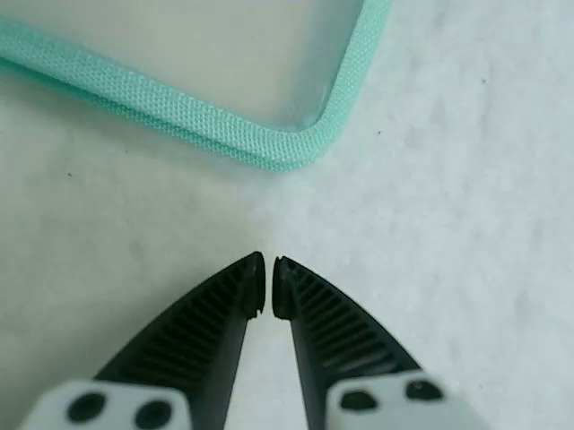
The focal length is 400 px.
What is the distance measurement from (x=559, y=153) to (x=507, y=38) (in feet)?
0.209

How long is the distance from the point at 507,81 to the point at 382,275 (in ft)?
0.381

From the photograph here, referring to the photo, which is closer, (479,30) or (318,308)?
(318,308)

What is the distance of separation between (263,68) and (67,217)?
0.097 meters

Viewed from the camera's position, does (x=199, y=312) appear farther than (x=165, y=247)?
No

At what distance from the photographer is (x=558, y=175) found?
20.5 cm

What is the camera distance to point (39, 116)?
6.08 inches

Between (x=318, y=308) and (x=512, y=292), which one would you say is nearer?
(x=318, y=308)

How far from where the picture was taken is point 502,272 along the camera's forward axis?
0.645 feet

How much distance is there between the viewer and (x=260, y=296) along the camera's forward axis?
13.5 cm

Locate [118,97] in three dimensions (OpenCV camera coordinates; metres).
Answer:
(-0.067, -0.044, 0.153)

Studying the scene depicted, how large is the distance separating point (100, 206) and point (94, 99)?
0.137 feet

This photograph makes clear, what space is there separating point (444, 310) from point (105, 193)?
0.512ft

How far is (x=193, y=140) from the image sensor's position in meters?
0.161

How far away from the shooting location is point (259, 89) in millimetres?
168

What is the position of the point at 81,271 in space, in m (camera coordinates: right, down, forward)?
(-0.082, 0.022, 0.154)

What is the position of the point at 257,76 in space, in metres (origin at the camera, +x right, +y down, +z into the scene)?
(-0.016, -0.058, 0.168)

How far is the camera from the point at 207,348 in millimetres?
96

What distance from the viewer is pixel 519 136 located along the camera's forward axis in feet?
0.661

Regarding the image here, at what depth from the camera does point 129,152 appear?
0.161 m

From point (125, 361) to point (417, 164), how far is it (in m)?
0.148
